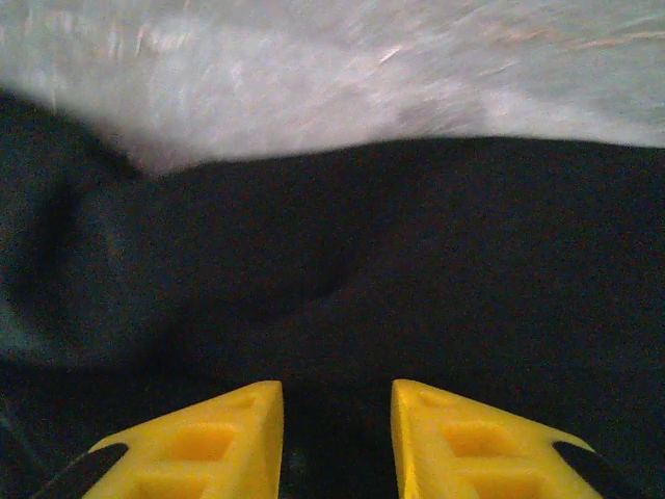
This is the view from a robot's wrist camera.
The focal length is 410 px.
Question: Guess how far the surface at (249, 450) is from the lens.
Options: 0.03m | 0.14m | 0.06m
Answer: 0.06m

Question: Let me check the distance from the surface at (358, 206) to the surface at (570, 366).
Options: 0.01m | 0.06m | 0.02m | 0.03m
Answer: 0.06m

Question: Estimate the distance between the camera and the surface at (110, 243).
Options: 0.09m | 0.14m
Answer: 0.09m

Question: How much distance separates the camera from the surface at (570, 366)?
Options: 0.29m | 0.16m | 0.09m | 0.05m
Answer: 0.09m

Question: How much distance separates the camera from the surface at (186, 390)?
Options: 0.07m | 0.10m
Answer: 0.10m

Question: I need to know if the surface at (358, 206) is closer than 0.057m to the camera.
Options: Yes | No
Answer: No

